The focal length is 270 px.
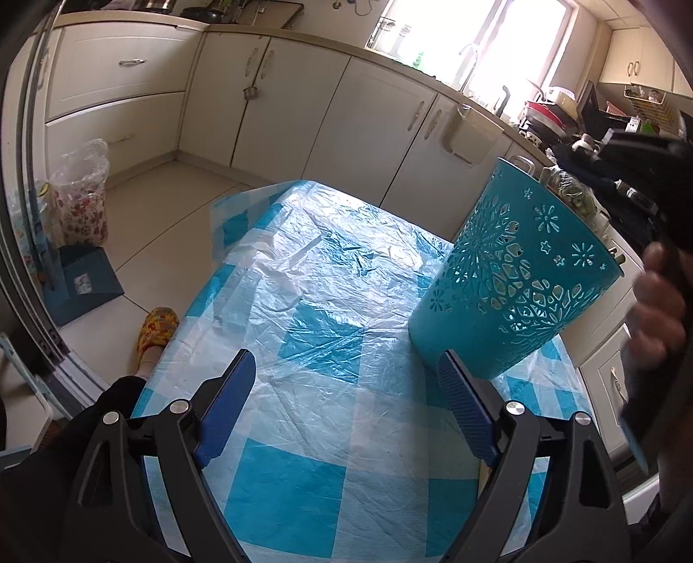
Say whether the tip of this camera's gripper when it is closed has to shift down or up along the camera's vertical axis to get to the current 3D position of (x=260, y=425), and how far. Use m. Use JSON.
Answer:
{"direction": "down", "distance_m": 0.039}

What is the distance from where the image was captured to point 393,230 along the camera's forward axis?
14.19 inches

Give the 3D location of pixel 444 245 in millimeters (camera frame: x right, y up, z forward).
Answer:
(157, 56, 397)

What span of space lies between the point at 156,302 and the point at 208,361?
24.41 inches

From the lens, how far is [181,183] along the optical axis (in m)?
0.993

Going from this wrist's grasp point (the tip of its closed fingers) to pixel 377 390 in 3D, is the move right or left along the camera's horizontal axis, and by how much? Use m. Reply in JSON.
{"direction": "right", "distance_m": 0.022}

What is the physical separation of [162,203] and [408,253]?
1006 mm

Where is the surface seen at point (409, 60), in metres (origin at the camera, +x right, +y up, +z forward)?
(0.379, 1.285, 1.120)

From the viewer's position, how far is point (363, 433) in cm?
13.7

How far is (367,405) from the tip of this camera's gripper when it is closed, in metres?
0.050

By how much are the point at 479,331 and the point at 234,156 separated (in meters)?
1.261

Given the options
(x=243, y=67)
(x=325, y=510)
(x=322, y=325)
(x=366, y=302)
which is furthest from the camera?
(x=243, y=67)

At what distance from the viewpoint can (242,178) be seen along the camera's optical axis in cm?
114.7

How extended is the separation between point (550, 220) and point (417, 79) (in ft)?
3.340

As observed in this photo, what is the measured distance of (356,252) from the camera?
277mm

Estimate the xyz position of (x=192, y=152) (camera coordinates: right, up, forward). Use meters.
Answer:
(-0.770, 0.652, 1.078)

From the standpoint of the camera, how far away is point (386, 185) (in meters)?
1.075

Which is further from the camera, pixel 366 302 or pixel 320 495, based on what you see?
pixel 366 302

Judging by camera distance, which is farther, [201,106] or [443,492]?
[201,106]

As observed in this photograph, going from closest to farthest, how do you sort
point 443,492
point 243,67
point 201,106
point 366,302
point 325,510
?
point 325,510
point 443,492
point 366,302
point 243,67
point 201,106

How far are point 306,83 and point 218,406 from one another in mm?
1146

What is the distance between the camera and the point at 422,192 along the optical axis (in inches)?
41.85

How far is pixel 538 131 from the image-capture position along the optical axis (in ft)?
3.359

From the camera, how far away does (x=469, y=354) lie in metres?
0.174

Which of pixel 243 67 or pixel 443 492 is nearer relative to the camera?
pixel 443 492

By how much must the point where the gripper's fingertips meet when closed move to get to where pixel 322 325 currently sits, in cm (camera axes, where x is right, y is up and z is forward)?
(-1.6, 0.3, 5.7)

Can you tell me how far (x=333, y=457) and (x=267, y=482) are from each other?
39mm
